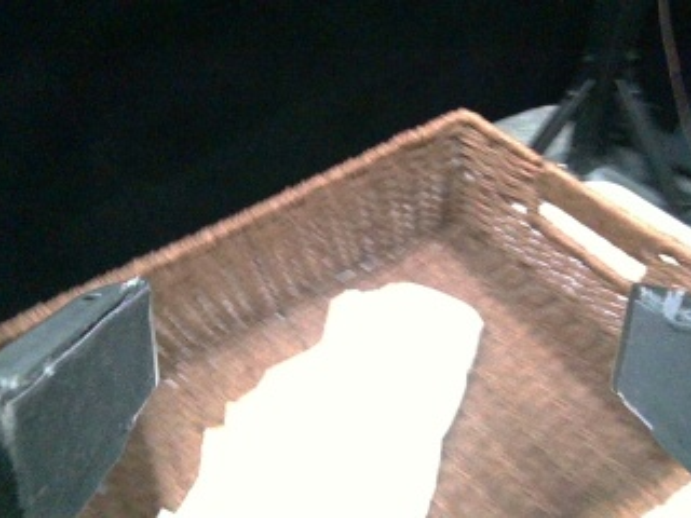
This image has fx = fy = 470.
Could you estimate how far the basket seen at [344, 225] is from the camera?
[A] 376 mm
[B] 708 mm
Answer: A
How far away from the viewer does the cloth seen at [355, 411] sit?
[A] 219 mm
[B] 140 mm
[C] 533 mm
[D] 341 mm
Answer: D
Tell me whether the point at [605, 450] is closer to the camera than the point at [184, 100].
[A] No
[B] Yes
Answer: B
